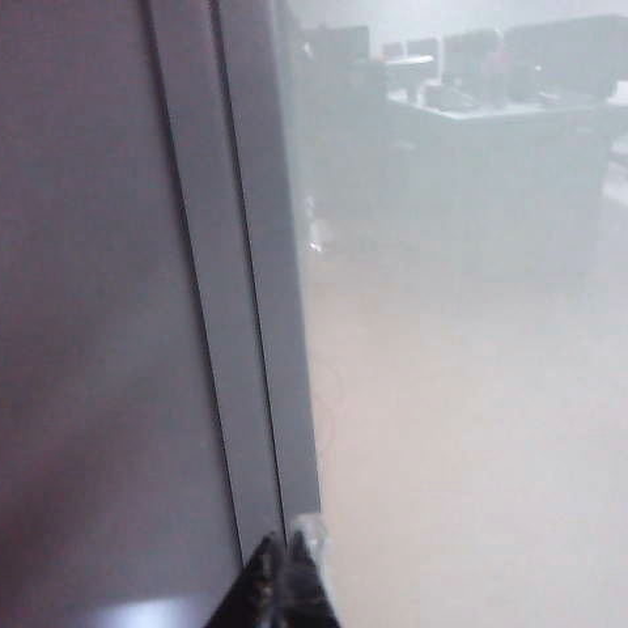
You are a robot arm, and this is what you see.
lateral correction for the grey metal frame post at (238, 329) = left
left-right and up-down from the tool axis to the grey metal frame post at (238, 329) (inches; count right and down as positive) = [-2.1, 3.9]
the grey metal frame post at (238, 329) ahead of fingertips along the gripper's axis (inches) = 8.4
